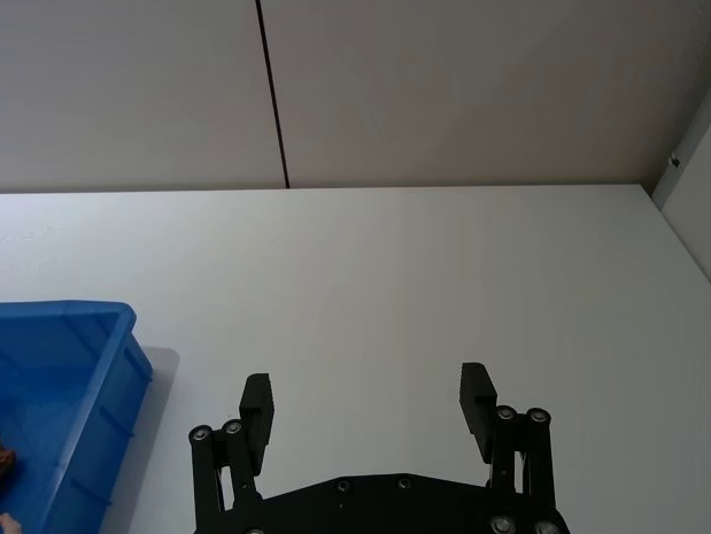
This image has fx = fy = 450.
[INFO] pixel (441, 247) distance to camera (inches): 18.5
[INFO] measured distance pixel (441, 247) to pixel (679, 454) (inches): 10.1
[INFO] distance camera to pixel (12, 392) (inches): 14.2
[INFO] distance camera to pixel (641, 333) (inches): 15.4
[INFO] pixel (679, 454) camera depth (inches): 12.6
